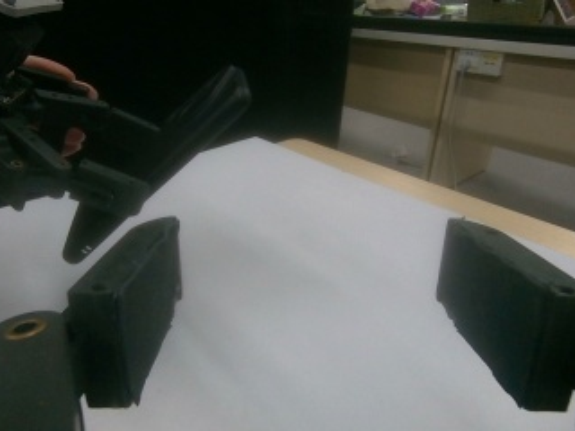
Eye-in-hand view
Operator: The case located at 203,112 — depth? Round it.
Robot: 24 cm.
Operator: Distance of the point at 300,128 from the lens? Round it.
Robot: 169 cm.
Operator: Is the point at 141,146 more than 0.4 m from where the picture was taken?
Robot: No.
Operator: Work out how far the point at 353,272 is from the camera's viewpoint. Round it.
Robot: 36 cm.
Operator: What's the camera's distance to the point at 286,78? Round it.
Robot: 162 cm.
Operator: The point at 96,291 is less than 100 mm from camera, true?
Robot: Yes.
